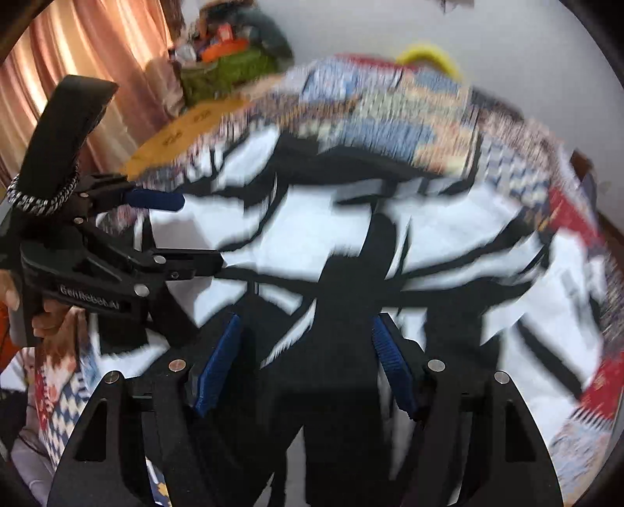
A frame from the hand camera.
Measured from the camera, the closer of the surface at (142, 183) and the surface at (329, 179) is the surface at (329, 179).
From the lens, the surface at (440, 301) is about 125 mm away.
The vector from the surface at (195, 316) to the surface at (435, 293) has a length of 152 mm.
